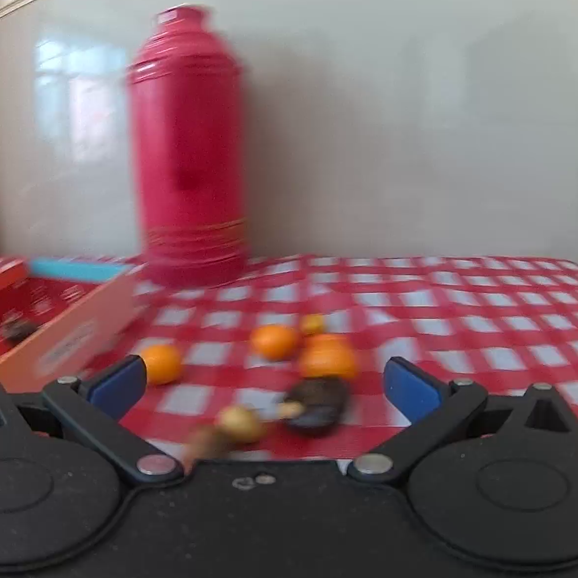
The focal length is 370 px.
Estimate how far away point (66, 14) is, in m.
0.483
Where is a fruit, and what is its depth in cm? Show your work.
Location: (161, 359)
Edges: (157, 344), (167, 383)
Apparent size = √((167 − 157)² + (383 − 344)²) = 40 px
Physical size ≈ 3.2 cm
Depth = focal length × physical size ÷ apparent size = 370 × 3.2 ÷ 40 = 29.6 cm
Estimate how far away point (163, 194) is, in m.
0.422
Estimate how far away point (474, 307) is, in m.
0.381
